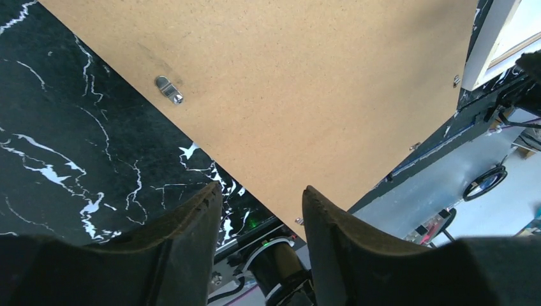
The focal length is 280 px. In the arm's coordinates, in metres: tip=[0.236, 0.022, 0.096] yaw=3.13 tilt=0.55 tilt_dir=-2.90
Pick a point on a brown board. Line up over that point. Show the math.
Brown board: pixel (312, 80)
Going straight down, the gripper lands at: (206, 116)
Offset right in the picture ≈ 0.094 m
Offset up in the picture ≈ 0.005 m
Picture right, in the arm's axes = (cos(yaw), sin(yaw)) = (cos(3.13), sin(3.13)) = (-1.000, 0.012)
Picture up, in the arm's axes = (-sin(yaw), cos(yaw)) = (-0.012, -1.000)
Move = offset right × picture right + offset up × picture up = 0.094 × (-1.000, 0.012) + 0.005 × (-0.012, -1.000) = (-0.094, -0.004) m
Goal = tip + move = (0.236, 0.022) + (-0.094, -0.004) = (0.142, 0.018) m
Distance to move = √((-0.094)² + (-0.004)²) = 0.094 m
Already lined up (within 0.02 m)? 0.094 ≥ 0.02, so no
